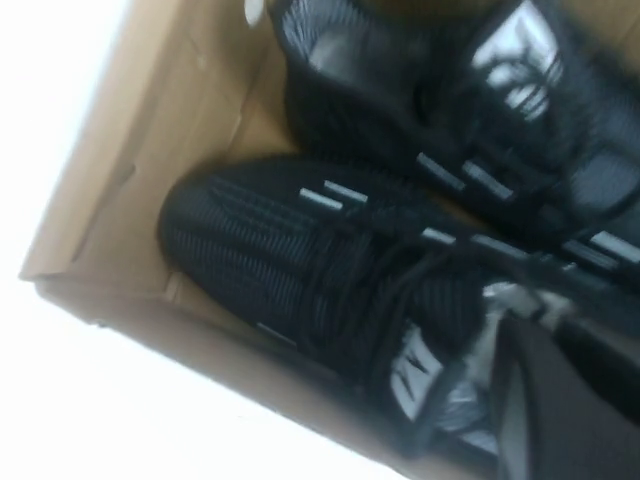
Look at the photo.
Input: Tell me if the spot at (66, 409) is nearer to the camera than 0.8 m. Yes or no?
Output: yes
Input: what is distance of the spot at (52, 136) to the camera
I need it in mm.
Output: Roughly 412 mm.
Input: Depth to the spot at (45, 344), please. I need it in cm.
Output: The spot at (45, 344) sits about 39.0 cm away.
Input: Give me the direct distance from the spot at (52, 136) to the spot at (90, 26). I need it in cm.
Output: Roughly 8.1 cm in a straight line.
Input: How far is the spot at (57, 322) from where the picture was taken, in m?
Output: Somewhere near 0.391 m.
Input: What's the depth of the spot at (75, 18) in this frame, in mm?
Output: Its depth is about 421 mm.
